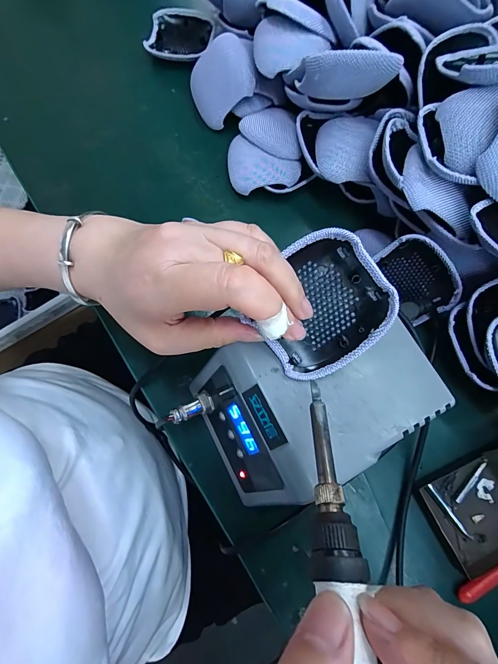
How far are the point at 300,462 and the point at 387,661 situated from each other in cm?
9.6

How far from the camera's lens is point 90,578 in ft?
0.685

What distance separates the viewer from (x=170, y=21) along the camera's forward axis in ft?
1.344

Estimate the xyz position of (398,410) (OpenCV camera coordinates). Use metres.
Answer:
(0.098, 0.051, 0.210)

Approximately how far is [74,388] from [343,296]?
0.333 metres

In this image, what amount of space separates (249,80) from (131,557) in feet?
1.585

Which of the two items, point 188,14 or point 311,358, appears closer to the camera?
point 311,358

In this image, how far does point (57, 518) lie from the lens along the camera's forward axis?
210mm

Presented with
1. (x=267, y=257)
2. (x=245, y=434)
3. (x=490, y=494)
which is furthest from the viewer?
(x=490, y=494)

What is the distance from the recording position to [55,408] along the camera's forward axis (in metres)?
0.333

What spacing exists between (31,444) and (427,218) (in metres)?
0.338

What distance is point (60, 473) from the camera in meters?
0.282

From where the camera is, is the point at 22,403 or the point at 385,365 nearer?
the point at 385,365

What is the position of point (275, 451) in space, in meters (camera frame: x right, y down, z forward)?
(0.017, 0.075, 0.203)

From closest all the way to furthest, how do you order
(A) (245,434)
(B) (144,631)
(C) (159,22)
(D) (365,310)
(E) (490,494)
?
1. (D) (365,310)
2. (A) (245,434)
3. (E) (490,494)
4. (B) (144,631)
5. (C) (159,22)

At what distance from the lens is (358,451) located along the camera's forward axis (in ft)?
0.657

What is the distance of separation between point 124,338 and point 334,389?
0.203 meters

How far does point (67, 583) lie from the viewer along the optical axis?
19.3 centimetres

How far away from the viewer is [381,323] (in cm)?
19.6

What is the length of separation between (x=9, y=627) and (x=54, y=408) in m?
0.203

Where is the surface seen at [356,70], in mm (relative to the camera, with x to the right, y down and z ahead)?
(90, -219, 270)

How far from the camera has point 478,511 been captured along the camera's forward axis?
10.29 inches

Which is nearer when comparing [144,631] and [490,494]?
[490,494]
